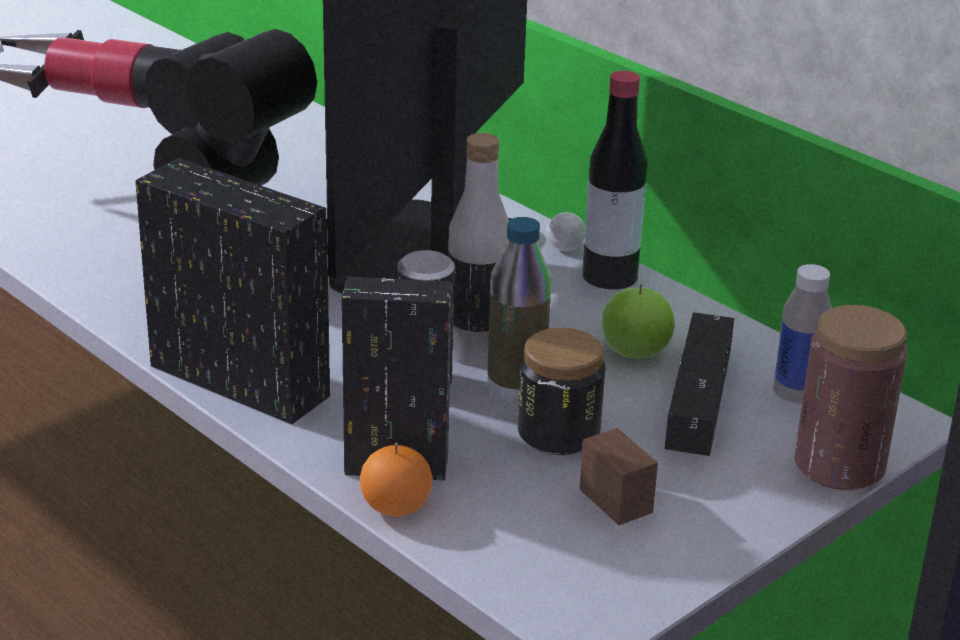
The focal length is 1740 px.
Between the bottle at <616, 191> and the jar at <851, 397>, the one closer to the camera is the jar.
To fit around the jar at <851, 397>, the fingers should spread 0.08 meters.
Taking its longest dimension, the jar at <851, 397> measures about 0.16 meters.
